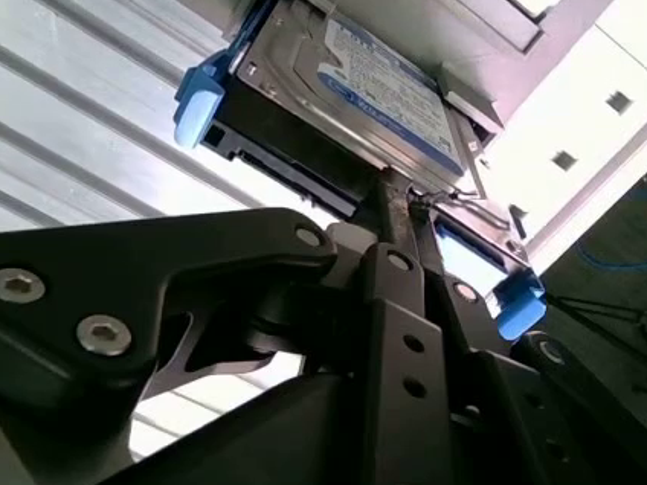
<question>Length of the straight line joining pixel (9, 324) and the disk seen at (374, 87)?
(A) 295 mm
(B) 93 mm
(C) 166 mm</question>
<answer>(C)</answer>
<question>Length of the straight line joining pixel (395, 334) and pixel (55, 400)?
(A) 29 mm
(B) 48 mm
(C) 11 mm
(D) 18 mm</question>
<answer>(B)</answer>
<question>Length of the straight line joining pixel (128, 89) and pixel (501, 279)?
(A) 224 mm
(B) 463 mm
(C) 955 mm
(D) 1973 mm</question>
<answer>(A)</answer>
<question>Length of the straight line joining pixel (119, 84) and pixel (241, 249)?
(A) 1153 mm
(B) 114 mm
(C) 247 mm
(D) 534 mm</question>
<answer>(C)</answer>
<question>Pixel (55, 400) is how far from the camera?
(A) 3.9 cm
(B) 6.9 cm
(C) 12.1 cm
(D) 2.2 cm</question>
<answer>(B)</answer>
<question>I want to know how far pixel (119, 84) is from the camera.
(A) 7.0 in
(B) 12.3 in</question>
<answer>(B)</answer>
